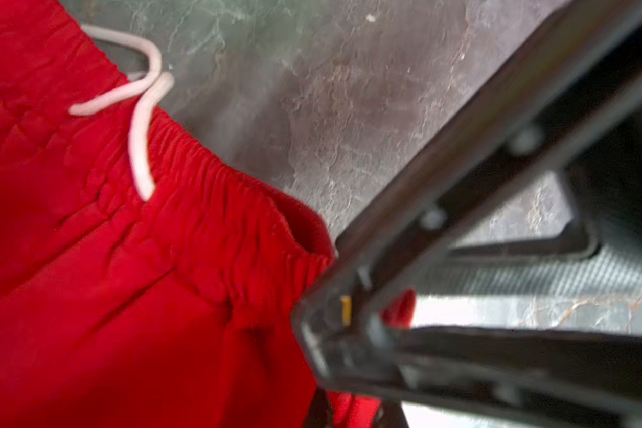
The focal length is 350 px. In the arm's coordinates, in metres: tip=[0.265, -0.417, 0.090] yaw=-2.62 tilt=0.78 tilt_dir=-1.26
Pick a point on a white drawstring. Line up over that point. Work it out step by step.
White drawstring: at (155, 83)
Where the gripper would land: (317, 340)
Gap right in the image: about -0.081 m
Gap up in the image: about 0.109 m
Image right, in the arm's axes = (cos(yaw), sin(yaw)) = (cos(-2.62), sin(-2.62)) = (-0.867, -0.498)
Image up, in the arm's axes = (-sin(yaw), cos(yaw)) = (0.498, -0.867)
Move = gap right * image right + gap up * image up = -0.081 * (-0.867, -0.498) + 0.109 * (0.498, -0.867) = (0.125, -0.054) m
Target = tip + move = (0.265, -0.417) + (0.125, -0.054) = (0.390, -0.471) m
Length of the move = sqrt(0.125^2 + (-0.054)^2) = 0.136 m
Lined up before moving (within 0.02 m)? 0.136 >= 0.02, so no
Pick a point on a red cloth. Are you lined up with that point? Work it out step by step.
Red cloth: at (83, 351)
Where the gripper would land: (317, 340)
Gap right in the image: about -0.091 m
Gap up in the image: about 0.002 m
Image right, in the arm's axes = (cos(yaw), sin(yaw)) = (cos(-2.62), sin(-2.62)) = (-0.867, -0.498)
Image up, in the arm's axes = (-sin(yaw), cos(yaw)) = (0.498, -0.867)
Move = gap right * image right + gap up * image up = -0.091 * (-0.867, -0.498) + 0.002 * (0.498, -0.867) = (0.080, 0.044) m
Target = tip + move = (0.265, -0.417) + (0.080, 0.044) = (0.345, -0.373) m
Length of the move = sqrt(0.080^2 + 0.044^2) = 0.091 m
Lined up (within 0.02 m)? 0.091 >= 0.02, so no
